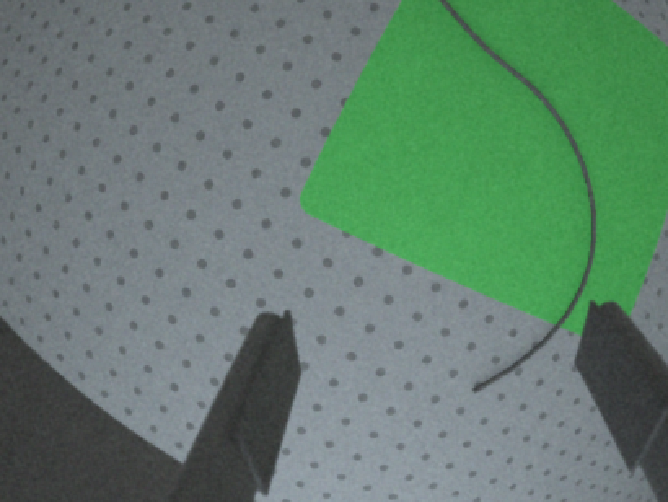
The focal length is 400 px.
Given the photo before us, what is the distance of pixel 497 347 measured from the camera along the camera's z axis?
1.091 feet

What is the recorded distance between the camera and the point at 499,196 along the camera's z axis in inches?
12.48

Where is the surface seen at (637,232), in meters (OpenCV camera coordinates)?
(0.300, -0.011, 0.321)

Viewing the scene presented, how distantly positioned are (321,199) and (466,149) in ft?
0.41

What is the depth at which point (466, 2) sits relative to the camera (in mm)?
297

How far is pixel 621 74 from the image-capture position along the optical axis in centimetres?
30.3

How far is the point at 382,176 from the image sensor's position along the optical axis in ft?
1.03

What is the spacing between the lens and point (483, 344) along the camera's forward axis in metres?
0.33

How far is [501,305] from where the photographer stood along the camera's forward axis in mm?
328

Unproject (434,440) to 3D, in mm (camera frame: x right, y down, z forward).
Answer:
(87, 180, 343)

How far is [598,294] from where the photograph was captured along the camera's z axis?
328 mm

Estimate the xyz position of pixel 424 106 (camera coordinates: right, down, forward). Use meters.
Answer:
(0.072, -0.117, 0.308)

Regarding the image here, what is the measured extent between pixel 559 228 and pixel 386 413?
0.739 ft

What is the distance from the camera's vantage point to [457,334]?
0.33m
